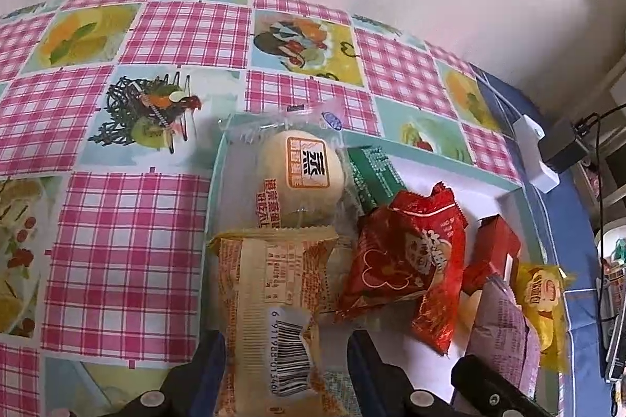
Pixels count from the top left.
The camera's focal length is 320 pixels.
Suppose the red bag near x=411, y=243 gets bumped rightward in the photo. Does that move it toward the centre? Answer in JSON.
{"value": "no"}
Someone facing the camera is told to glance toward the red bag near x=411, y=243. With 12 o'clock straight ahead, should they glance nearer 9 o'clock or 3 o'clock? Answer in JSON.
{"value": "9 o'clock"}
